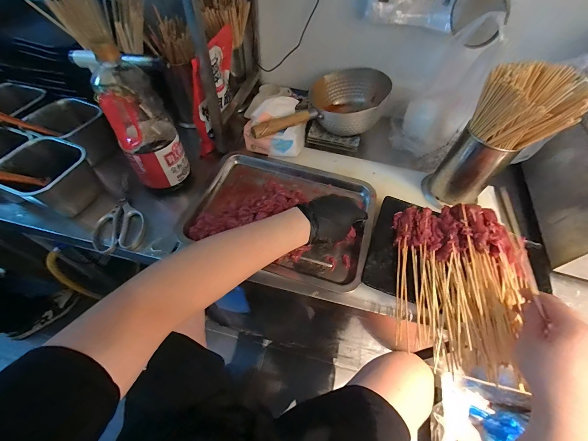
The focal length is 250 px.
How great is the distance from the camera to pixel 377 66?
70.0cm

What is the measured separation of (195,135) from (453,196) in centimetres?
63.0

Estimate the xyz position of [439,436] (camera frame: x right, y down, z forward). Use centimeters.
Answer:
(46.1, 68.7, 81.0)

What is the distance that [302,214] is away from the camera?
37.9 centimetres

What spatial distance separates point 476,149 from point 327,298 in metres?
0.381

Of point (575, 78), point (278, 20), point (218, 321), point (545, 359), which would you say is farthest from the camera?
point (218, 321)

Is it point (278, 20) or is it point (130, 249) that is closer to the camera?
point (130, 249)

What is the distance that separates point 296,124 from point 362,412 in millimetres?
623

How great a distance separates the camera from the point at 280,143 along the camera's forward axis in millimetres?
581

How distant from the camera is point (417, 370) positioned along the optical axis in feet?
1.922

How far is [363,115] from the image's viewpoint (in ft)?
1.939

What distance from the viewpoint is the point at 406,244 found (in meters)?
0.459

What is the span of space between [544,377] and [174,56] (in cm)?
79.5

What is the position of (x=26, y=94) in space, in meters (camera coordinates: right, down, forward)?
(-0.637, -0.301, 0.606)

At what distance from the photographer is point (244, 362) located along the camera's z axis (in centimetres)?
106.1

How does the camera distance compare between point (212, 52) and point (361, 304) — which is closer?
point (361, 304)

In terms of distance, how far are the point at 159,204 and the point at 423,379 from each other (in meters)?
0.705

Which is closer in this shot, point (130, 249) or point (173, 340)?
point (130, 249)

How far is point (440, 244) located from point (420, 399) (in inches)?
15.86

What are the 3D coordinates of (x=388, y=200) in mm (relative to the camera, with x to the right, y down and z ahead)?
(195, -41, 524)

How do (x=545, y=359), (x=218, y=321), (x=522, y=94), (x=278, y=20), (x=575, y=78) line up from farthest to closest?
(x=218, y=321)
(x=278, y=20)
(x=575, y=78)
(x=522, y=94)
(x=545, y=359)

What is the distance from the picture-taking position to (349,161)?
63.3cm

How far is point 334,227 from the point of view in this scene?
0.404 metres
